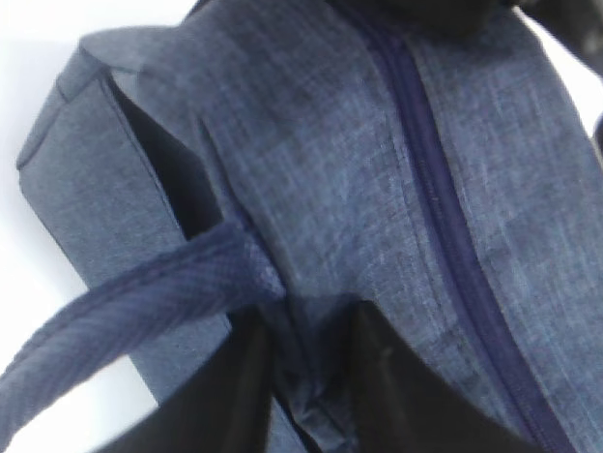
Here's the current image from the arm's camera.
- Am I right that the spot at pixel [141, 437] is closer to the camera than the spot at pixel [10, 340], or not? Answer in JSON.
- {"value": true}
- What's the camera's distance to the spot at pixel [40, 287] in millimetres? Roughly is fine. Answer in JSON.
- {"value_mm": 226}
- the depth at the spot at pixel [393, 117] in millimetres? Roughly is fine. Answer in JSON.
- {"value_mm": 119}
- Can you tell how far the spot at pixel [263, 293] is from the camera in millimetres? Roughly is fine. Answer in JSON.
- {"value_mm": 102}
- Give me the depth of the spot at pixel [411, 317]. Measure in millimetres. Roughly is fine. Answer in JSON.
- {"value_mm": 125}
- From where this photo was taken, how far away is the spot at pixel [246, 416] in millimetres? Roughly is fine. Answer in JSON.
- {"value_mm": 77}
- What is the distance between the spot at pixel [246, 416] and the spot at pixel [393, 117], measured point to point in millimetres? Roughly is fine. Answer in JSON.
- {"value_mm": 78}
